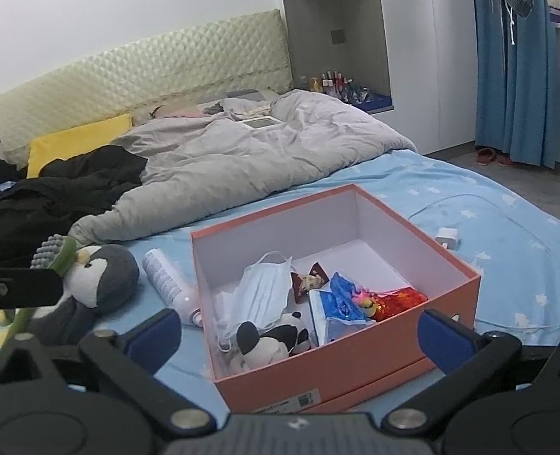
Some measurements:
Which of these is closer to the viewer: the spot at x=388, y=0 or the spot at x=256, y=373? the spot at x=256, y=373
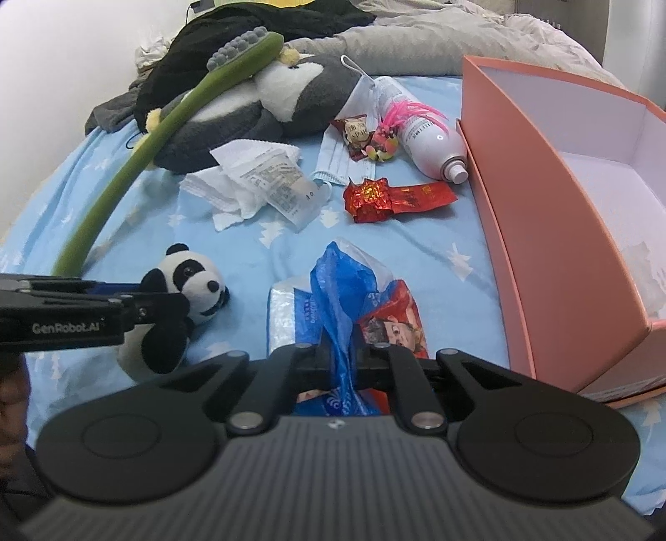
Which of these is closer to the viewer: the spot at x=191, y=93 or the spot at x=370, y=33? the spot at x=191, y=93
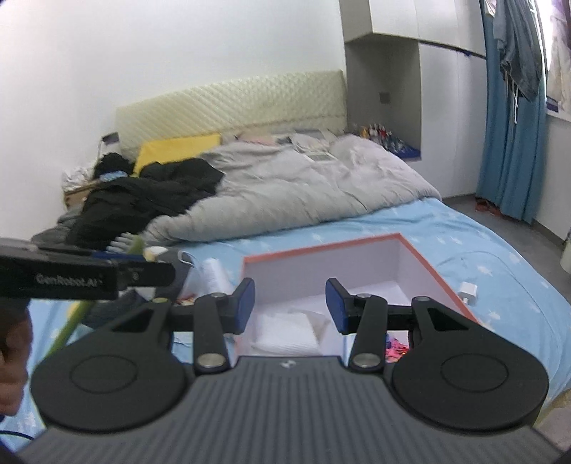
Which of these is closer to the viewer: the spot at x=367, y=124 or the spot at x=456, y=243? the spot at x=456, y=243
